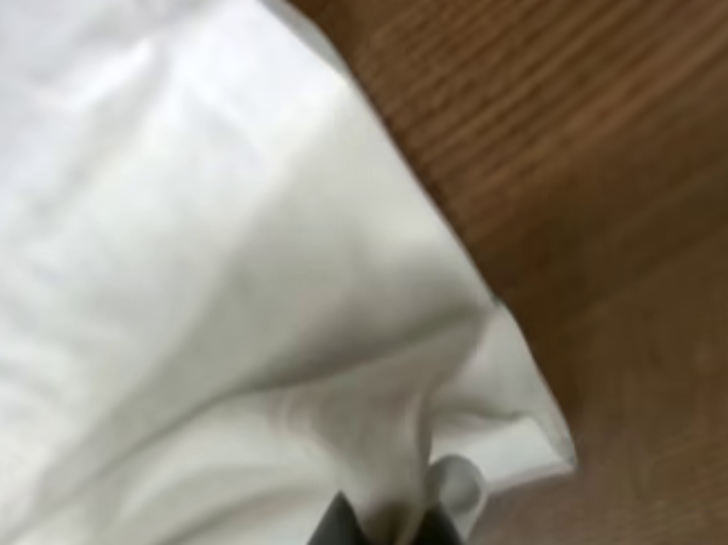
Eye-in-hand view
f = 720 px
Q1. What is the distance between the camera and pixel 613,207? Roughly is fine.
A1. It's about 14 cm away.

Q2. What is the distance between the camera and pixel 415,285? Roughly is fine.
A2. It's about 16 cm away.

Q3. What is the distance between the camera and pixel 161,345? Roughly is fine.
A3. It's about 18 cm away.

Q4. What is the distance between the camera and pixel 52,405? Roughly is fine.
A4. It's about 20 cm away.

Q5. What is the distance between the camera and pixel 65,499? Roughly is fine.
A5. It's about 20 cm away.

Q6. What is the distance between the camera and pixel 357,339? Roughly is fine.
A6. It's about 17 cm away.

